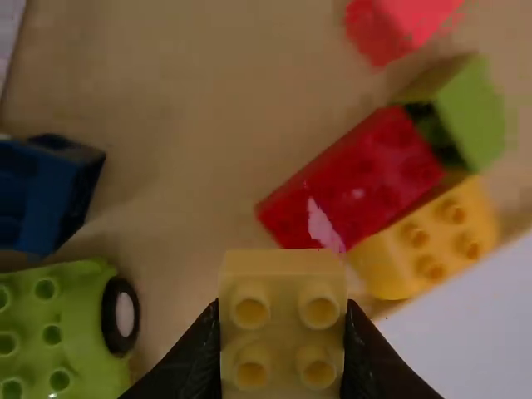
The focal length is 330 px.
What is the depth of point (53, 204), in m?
0.10
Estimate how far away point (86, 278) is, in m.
0.12
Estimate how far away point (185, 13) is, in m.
0.12
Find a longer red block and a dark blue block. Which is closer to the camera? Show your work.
Longer red block: at (381, 166), depth ≈ 11.7 cm
Dark blue block: at (48, 172), depth ≈ 9.6 cm
Depths: 9.6 < 11.7
Closer to the camera: dark blue block
